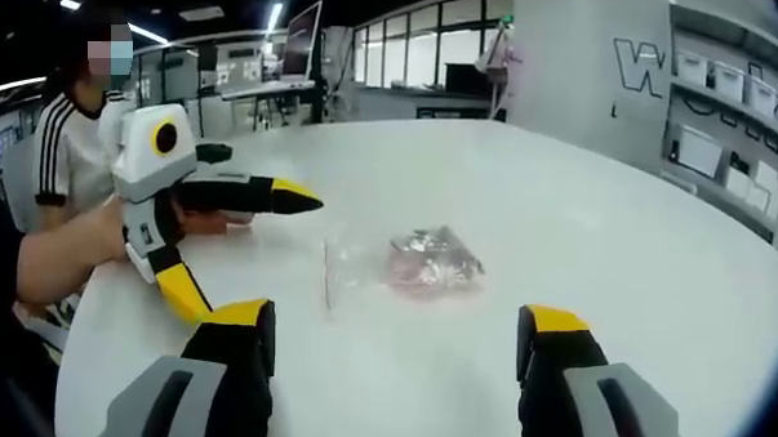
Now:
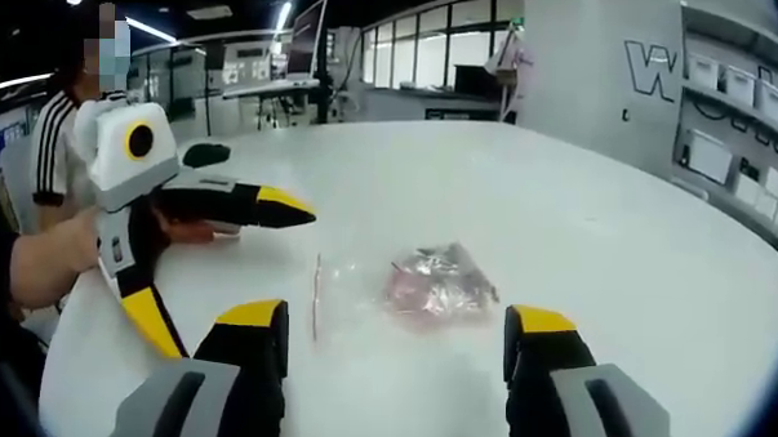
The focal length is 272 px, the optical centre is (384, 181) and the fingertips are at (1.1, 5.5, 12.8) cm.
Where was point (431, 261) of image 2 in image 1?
[425, 240]
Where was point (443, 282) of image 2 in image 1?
[435, 258]
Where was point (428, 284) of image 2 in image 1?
[423, 259]
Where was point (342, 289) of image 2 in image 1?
[347, 266]
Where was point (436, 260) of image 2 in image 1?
[429, 239]
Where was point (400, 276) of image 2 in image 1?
[398, 253]
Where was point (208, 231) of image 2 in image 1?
[221, 222]
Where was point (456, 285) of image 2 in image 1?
[446, 260]
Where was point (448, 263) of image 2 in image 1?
[439, 242]
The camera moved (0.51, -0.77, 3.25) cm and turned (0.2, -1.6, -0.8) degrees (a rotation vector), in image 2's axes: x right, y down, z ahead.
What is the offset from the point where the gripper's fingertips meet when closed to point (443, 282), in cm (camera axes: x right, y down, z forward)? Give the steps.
Match in image 1: (435, 258)
Lens distortion: too large to triangulate
Estimated depth ≈ 18.3 cm
Right of the camera ≈ 4.2 cm
Down from the camera ≈ 7.3 cm
From the fingertips = (right, down, depth) − fingertips = (4.2, 7.3, 18.3) − (1.1, 5.5, 12.8) = (3.1, 1.8, 5.5) cm
Would the fingertips close on that exact spot? no
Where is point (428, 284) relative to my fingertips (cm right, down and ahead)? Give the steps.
Match in image 1: (423, 259)
Lens distortion: too large to triangulate
Estimated depth ≈ 18.6 cm
Right of the camera ≈ 3.2 cm
Down from the camera ≈ 7.4 cm
From the fingertips = (right, down, depth) − fingertips = (3.2, 7.4, 18.6) − (1.1, 5.5, 12.8) = (2.1, 1.9, 5.8) cm
Would the fingertips close on that exact spot? no
